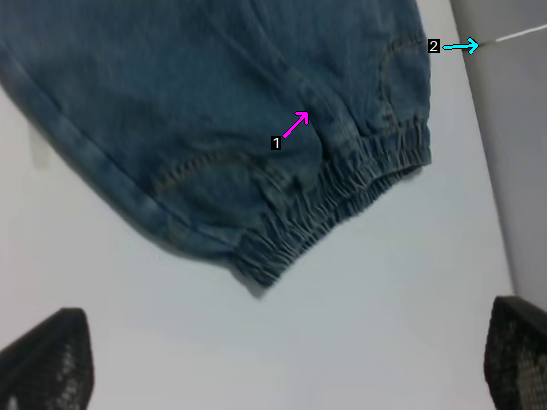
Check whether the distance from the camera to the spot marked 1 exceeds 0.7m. Nope
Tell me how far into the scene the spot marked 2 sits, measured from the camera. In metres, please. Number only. 0.570
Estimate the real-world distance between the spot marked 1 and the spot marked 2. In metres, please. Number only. 0.273
